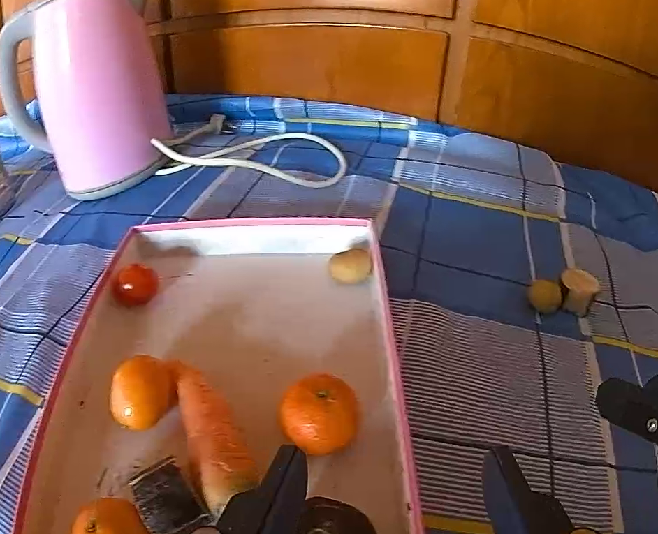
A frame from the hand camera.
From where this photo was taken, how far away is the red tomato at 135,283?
approx. 27.4 cm
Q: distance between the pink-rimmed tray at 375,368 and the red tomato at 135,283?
approx. 17.1 cm
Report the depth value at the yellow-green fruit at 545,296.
approx. 28.0 cm
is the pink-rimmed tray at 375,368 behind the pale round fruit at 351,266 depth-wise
no
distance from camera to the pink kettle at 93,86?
approx. 36.2 cm
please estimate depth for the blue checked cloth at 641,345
approx. 26.2 cm
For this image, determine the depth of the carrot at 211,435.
approx. 17.6 cm
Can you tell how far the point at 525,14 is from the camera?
approx. 40.3 cm
